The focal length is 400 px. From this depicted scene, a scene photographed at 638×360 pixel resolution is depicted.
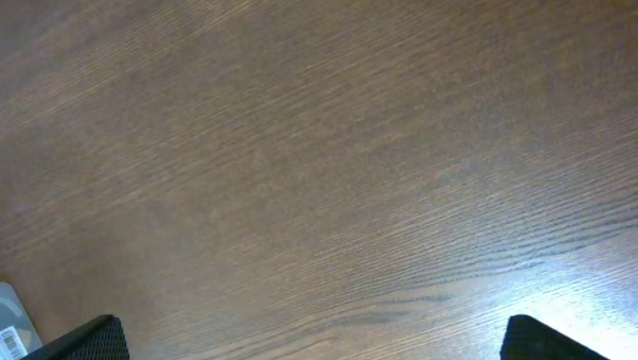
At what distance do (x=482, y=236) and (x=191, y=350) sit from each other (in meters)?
0.264

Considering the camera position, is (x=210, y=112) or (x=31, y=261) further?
(x=31, y=261)

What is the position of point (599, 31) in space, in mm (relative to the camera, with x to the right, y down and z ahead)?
(205, -108, 295)

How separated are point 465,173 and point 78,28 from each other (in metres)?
0.341

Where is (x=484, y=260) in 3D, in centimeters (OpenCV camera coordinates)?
(13.0, 6.3, 31.3)

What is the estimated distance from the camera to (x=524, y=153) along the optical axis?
305 millimetres

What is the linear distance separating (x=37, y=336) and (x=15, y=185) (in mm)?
140

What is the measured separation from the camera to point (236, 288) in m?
0.334

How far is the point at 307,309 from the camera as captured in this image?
32.9cm

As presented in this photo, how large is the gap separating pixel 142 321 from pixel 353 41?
0.299 metres

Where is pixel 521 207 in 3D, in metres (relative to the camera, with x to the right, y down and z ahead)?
(0.156, 0.021, 0.308)

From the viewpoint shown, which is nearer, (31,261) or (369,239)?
(369,239)

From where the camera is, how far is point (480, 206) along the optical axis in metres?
0.311

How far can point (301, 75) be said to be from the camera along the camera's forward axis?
317mm

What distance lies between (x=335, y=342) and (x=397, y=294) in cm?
6.6

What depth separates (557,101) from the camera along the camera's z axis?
0.301 m

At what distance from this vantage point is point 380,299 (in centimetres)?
32.3

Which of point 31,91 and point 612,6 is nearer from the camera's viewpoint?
point 612,6

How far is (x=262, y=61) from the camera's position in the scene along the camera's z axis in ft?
1.049

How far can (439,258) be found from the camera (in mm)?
317

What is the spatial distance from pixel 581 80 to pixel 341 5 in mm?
188
